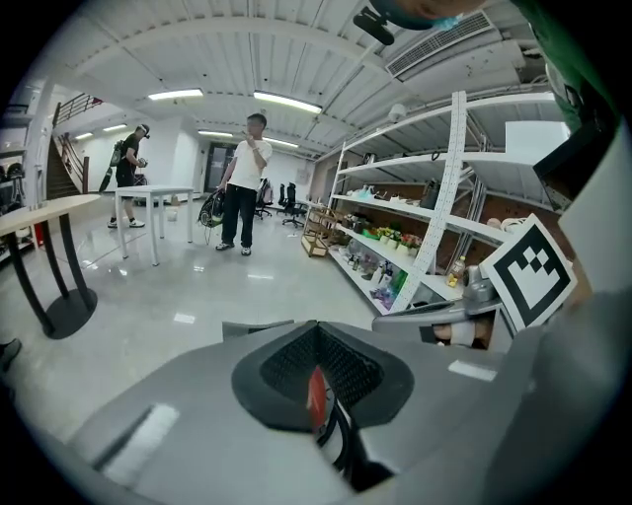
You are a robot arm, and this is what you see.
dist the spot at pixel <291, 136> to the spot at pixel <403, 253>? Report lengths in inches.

It comes to 203.2 in.

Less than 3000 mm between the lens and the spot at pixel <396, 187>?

Yes

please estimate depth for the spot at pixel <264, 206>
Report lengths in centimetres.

Maybe 420.6 cm.

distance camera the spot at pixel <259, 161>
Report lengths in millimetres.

It's about 1484 mm away.

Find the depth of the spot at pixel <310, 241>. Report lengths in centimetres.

269.0 cm, roughly.

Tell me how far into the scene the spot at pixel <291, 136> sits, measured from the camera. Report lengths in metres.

It's 4.302 m away.

